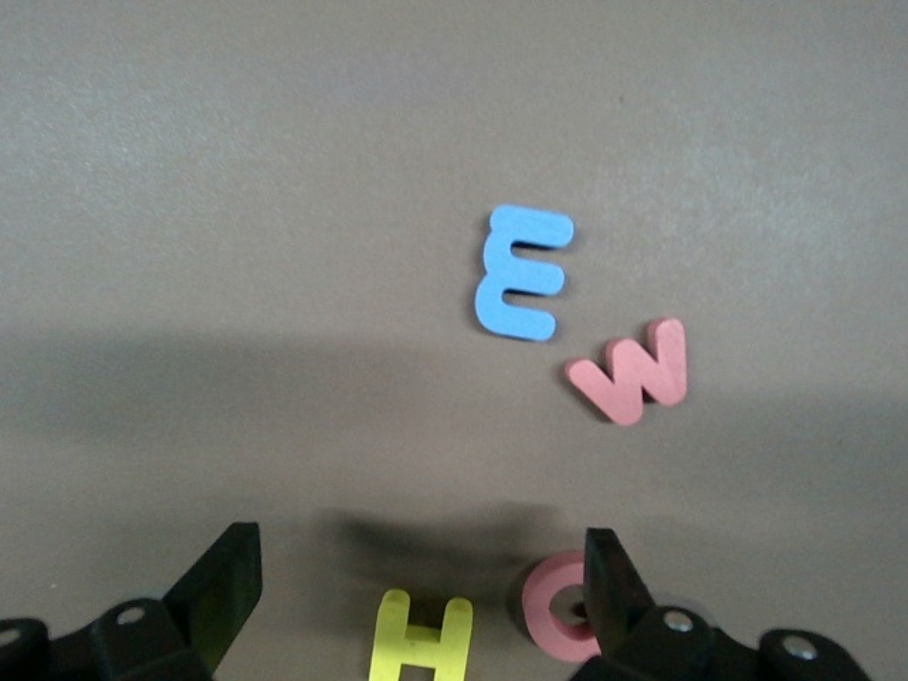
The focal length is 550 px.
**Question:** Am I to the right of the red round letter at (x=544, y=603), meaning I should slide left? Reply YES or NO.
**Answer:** NO.

